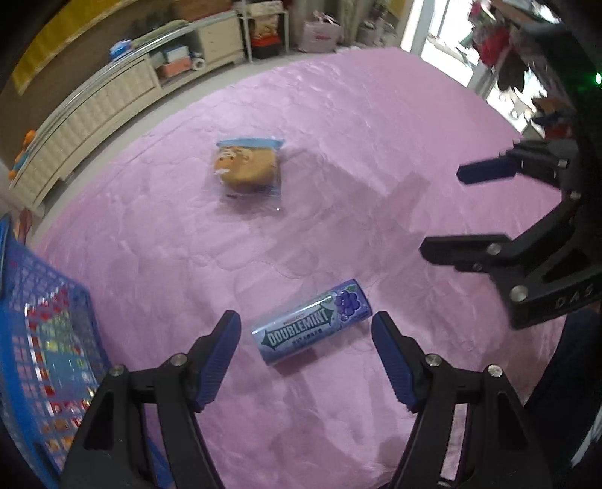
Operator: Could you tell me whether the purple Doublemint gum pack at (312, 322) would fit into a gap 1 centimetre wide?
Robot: no
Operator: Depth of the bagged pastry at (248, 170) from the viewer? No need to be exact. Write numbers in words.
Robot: eighteen centimetres
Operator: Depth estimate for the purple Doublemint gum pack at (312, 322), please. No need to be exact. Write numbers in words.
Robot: fourteen centimetres
